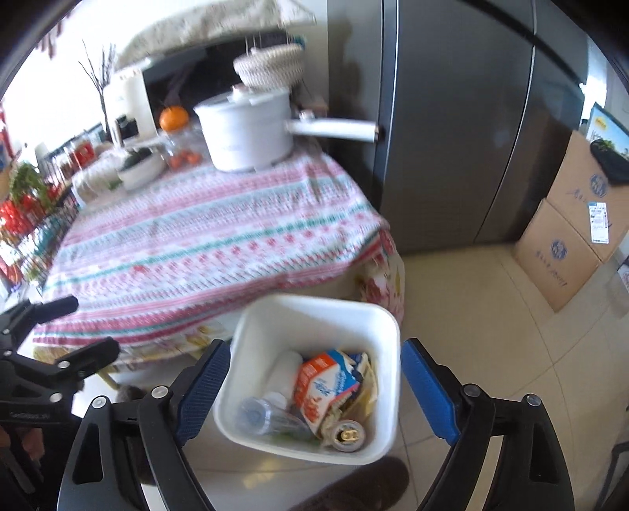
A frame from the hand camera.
Compute the depth of the bin near x=315, y=307 in camera coordinates. Report lengths in centimetres. Number only.
35.9

How much further from the lens than the point at x=378, y=471 is the point at x=468, y=298, in centimetres? Number only.
26.6

Given the point at x=286, y=117 and the can near x=348, y=432, return the one farther from the camera.
point at x=286, y=117

Can you tell how far the point at x=463, y=277 is from the camera, in centimetres? Number only.
68.6

Please tell me the depth of the point at x=414, y=171 as seen from the camera. Report lengths in centimetres. Number only.
49.0

What's the camera's distance to the point at x=146, y=236, in centimetres? Number only.
39.8

